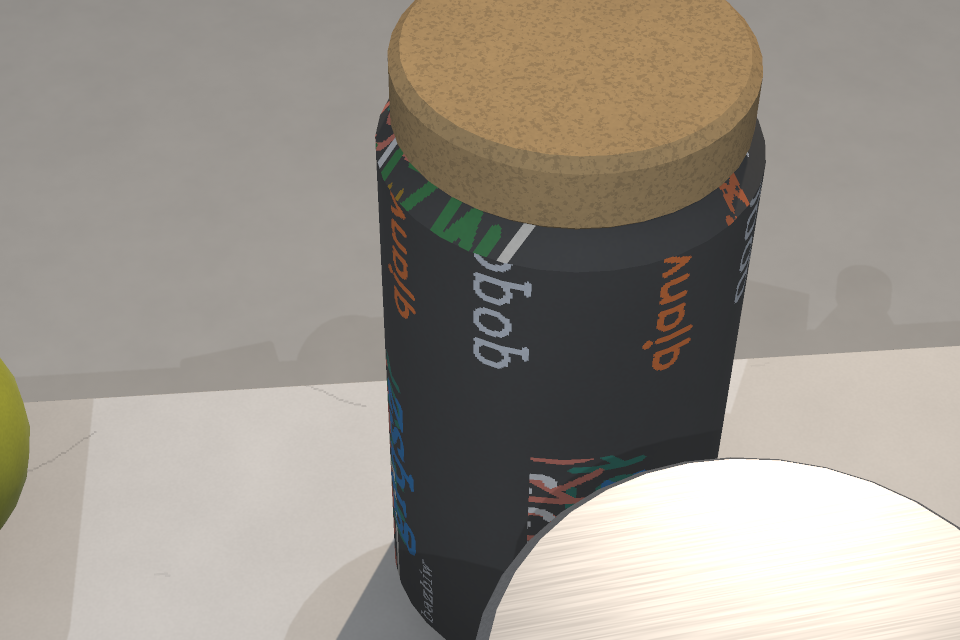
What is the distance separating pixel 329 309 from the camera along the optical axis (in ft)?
5.29

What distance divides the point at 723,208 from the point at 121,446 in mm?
183

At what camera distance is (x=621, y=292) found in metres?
0.27

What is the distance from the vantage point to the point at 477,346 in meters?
0.29

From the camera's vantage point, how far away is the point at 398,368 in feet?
1.03

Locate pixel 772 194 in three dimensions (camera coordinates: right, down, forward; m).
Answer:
(0.302, -0.130, 1.737)

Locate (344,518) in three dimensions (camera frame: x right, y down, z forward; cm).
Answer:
(-3.1, 4.6, 38.6)

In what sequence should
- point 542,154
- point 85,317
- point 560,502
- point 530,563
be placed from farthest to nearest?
point 85,317, point 560,502, point 542,154, point 530,563

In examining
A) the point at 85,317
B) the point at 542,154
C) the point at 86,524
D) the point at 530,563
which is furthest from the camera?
the point at 85,317

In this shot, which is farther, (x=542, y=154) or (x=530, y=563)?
(x=542, y=154)

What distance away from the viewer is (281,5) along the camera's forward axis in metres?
1.97

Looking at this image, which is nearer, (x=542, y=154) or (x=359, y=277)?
(x=542, y=154)

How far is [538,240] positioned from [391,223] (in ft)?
0.10

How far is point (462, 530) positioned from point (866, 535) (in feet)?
0.35

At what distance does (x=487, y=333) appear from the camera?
0.28 m

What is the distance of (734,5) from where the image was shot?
197.9cm

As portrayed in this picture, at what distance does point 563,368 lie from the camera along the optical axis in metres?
0.28

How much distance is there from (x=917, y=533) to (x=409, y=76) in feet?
0.35

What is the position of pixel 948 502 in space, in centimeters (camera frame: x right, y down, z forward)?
(10.9, 4.2, 39.0)

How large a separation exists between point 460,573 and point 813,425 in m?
0.11

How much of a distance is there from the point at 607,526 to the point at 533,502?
75mm

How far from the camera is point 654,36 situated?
0.28 meters
